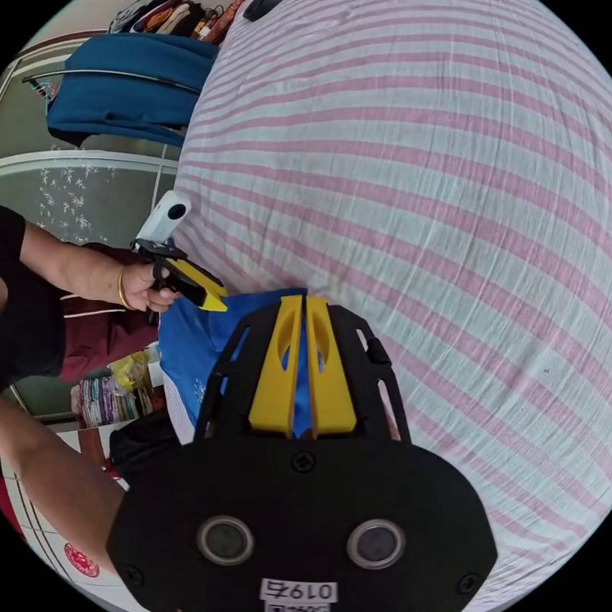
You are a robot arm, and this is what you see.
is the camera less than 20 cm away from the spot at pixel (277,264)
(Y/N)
N

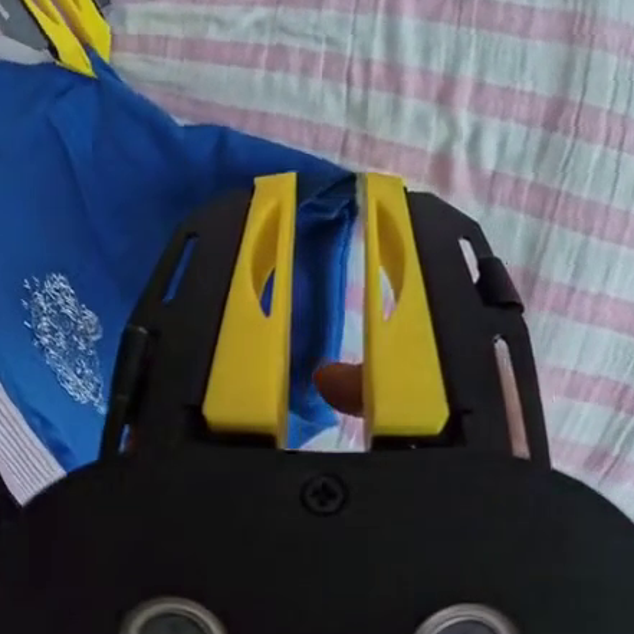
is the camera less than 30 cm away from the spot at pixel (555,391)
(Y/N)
Y

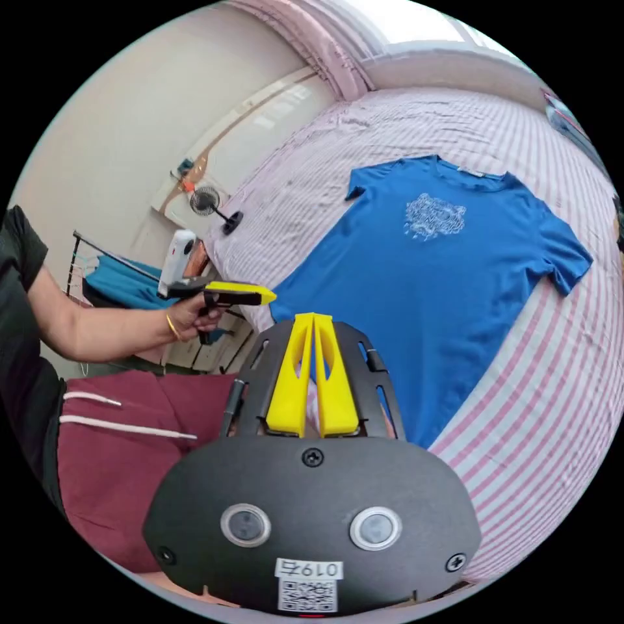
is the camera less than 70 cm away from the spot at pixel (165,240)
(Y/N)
N

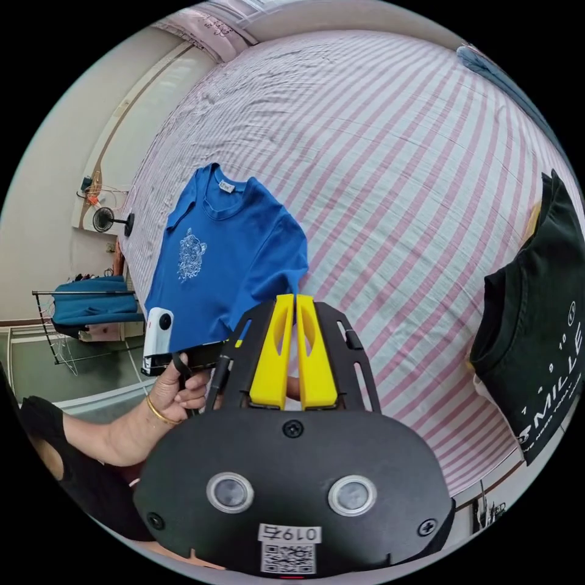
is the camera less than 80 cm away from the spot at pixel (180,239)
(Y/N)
Y

